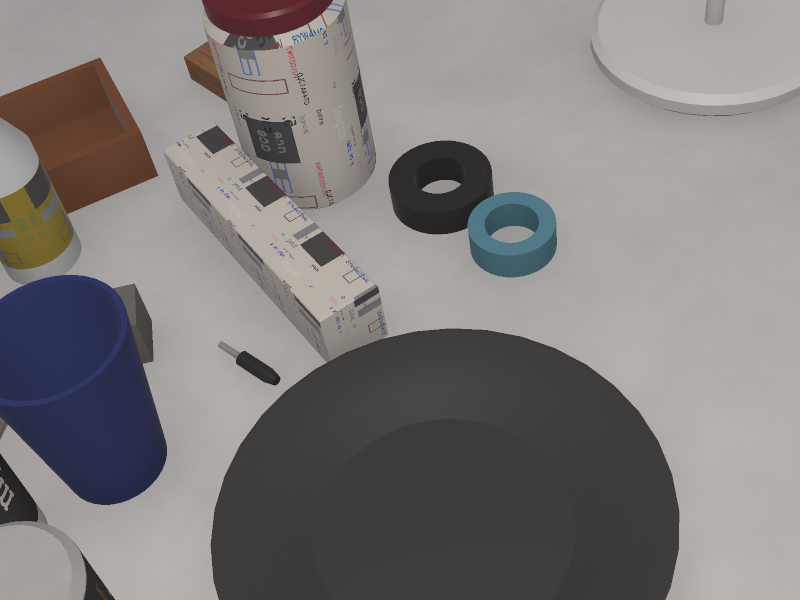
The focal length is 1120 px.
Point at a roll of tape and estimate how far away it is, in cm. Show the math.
Pixel: (517, 252)
Edges: (469, 234), (556, 234)
Apparent size = 556 - 469 = 87 px
True size ≈ 5.0 cm
Depth = focal length × true size / apparent size = 1120 × 5.0 / 87 = 64.4 cm
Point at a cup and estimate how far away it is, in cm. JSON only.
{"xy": [94, 415], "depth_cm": 52.3}
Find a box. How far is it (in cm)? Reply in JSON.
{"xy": [277, 244], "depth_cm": 63.7}
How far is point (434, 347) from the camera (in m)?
0.607
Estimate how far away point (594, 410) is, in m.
0.570
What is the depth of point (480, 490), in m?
0.562
